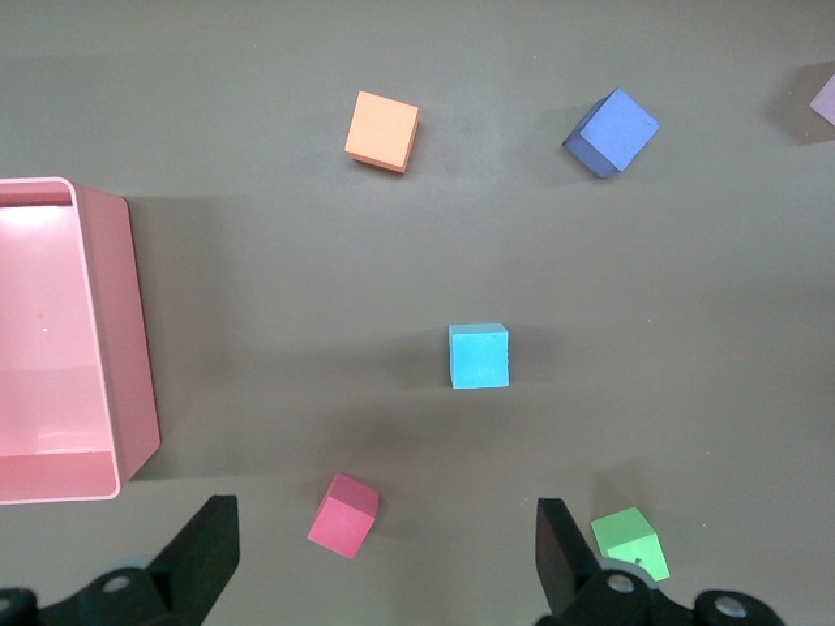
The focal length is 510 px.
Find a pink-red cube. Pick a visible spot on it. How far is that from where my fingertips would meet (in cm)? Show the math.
Where the fingertips would meet: at (389, 509), depth ~ 16.4 cm
Pink-red cube: at (346, 514), depth ~ 56.4 cm
Ahead = object depth - fingertip depth = 56.4 - 16.4 = 40.0 cm
Right of the fingertips ~ -7.4 cm
Down from the fingertips ~ 15.7 cm
Distance = sqrt(ahead**2 + right**2 + down**2) = sqrt(40.0**2 + (-7.4)**2 + 15.7**2) = 43.6 cm
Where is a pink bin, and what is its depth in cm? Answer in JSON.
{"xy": [80, 427], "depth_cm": 60.2}
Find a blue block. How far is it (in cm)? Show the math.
Position in the image: (616, 129)
Edge pixels: (589, 113), (634, 154)
Size in pixels = sqrt((634 - 589)**2 + (154 - 113)**2) = 61 px
Physical size ~ 6.1 cm
Depth = focal length * physical size / size in pixels = 510 * 6.1 / 61 = 51.0 cm
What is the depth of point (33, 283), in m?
0.571
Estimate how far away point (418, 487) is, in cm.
62.5
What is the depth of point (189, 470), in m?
0.617
